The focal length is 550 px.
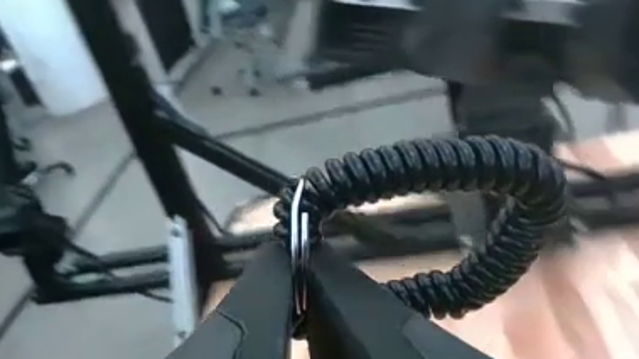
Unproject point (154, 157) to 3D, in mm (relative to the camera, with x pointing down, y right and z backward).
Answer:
(-24, -185, -590)

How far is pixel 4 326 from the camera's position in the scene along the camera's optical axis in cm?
211.5

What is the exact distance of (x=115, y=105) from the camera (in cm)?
55.4

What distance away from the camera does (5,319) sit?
214.7cm

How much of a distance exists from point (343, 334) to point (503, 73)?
17.6 centimetres

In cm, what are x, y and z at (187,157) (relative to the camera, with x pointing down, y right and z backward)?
(-2.6, -15.7, -63.4)

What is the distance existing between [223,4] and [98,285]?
9.888ft

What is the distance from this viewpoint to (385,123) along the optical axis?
9.354 feet

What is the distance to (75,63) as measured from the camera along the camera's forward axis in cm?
409.0

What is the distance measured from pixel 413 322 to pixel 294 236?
0.112ft

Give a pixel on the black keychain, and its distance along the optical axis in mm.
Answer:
[444, 226], 651 mm

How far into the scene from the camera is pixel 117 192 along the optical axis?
2.929m

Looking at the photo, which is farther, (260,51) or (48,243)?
(260,51)

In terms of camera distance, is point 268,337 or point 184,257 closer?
point 268,337

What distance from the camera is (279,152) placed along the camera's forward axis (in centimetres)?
290.1

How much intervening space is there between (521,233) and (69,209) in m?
3.123

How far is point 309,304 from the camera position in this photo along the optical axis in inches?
3.66

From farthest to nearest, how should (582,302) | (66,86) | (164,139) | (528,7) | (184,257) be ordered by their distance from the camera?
(66,86), (184,257), (164,139), (582,302), (528,7)
